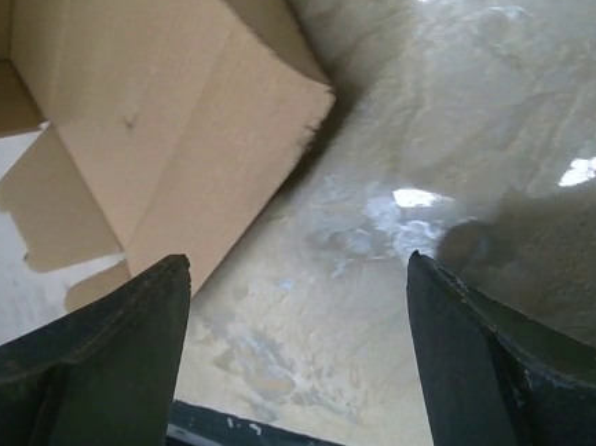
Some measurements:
Q1. Camera distance of pixel (x=119, y=13)? (Unit: inches)
A1. around 8.5 inches

Q2. Report the depth value at pixel (x=132, y=58). (Unit: inches)
A2. around 8.6 inches

Q3. What is the depth value of pixel (x=77, y=377)? (Unit: inches)
A3. around 3.0 inches

Q4. Guess how far pixel (x=520, y=207) is from the lens. (Unit: inches)
A4. around 5.1 inches

Q5. If you measured from the camera, would pixel (x=48, y=101) or pixel (x=523, y=109) be closer?
A5. pixel (x=523, y=109)

Q6. please estimate depth for pixel (x=490, y=318)
(Unit: inches)
A6. around 3.8 inches

